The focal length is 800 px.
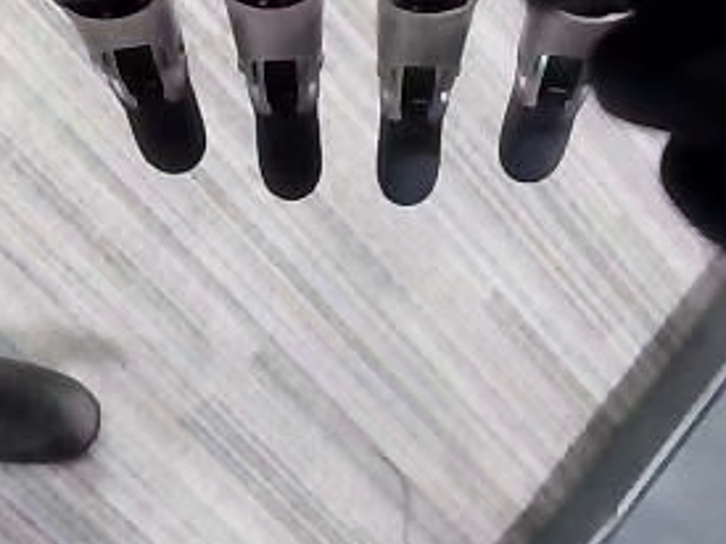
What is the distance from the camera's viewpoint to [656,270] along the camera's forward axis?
75.1cm

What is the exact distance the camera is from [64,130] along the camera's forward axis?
0.58 metres

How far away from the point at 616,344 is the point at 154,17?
65.3 cm

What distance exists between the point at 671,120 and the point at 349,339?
566 mm

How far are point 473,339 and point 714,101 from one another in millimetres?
613

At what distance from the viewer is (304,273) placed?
2.057 feet

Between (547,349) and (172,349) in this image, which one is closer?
(172,349)

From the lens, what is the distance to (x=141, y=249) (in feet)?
1.92

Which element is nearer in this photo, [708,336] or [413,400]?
[413,400]

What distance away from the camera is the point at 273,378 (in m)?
0.60

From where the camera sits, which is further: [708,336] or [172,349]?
[708,336]

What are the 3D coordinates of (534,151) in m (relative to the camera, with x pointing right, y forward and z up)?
(0.037, 0.175, 0.025)

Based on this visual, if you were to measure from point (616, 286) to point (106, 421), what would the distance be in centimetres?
45.5

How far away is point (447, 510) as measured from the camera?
62.9 centimetres

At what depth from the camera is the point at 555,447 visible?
676 millimetres

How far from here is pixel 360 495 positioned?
0.61 meters

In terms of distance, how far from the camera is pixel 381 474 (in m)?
0.62

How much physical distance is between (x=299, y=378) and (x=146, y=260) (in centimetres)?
14.1

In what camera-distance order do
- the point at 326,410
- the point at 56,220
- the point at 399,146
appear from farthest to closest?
the point at 326,410, the point at 56,220, the point at 399,146

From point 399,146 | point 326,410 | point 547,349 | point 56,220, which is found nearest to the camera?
point 399,146

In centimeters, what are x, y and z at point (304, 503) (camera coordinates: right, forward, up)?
(-4.3, 59.1, -17.4)

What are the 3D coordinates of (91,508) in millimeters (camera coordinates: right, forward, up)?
(-185, 539, -162)

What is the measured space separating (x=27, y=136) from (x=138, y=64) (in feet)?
1.55
